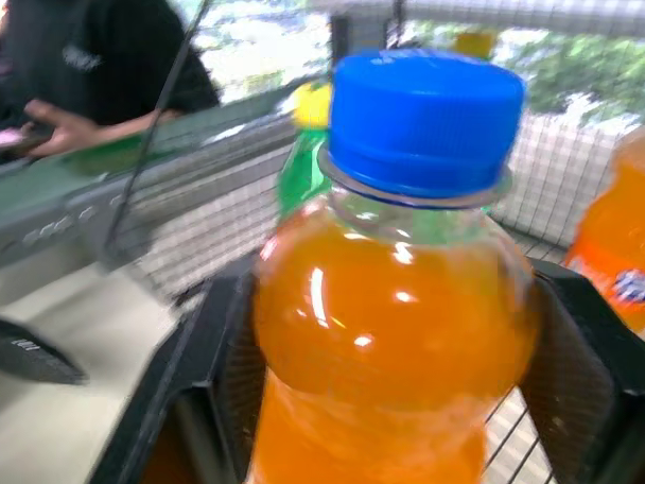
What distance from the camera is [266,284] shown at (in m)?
0.08

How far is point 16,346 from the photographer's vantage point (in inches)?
7.55

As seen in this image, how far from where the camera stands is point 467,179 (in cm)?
6.1

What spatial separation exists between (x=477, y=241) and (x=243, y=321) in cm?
4.4

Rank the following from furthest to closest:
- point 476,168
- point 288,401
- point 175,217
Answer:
point 175,217 > point 288,401 > point 476,168

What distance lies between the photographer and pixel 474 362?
0.07 m

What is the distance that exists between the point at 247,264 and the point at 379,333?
30 mm

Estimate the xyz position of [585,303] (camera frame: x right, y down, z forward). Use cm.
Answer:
(4.4, 1.0, 7.0)

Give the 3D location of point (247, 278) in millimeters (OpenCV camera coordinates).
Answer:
(-14, 7, 80)

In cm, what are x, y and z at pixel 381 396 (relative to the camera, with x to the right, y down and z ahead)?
(1.0, 2.7, 7.2)

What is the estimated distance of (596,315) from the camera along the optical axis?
6.7 centimetres

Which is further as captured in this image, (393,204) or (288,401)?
(288,401)

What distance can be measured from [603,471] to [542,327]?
0.077 feet

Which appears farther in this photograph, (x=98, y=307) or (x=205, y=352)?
(x=98, y=307)

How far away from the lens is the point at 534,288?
0.256 ft

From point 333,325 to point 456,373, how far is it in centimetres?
2.2

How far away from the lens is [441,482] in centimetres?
9.4

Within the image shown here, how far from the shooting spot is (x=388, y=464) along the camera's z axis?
86mm

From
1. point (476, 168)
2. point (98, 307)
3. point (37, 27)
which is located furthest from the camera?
point (37, 27)

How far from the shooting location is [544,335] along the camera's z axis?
7.5 cm

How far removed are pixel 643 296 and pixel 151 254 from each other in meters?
0.37

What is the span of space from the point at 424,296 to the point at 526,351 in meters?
0.02

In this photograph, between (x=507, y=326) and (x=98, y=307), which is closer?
(x=507, y=326)
